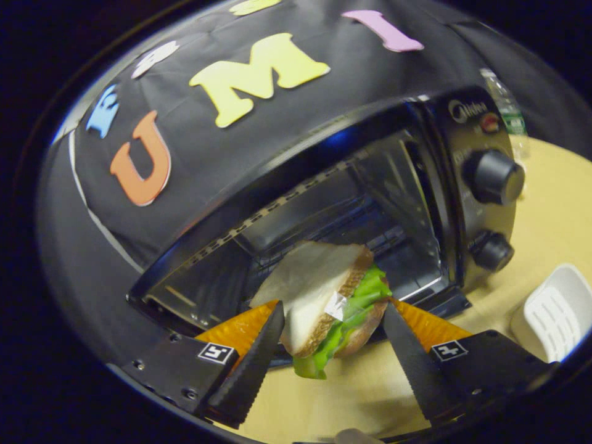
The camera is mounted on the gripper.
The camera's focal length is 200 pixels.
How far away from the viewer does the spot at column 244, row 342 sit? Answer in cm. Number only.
8.5
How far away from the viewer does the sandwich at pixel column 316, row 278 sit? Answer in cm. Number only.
14.5
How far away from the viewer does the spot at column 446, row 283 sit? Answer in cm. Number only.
12.5
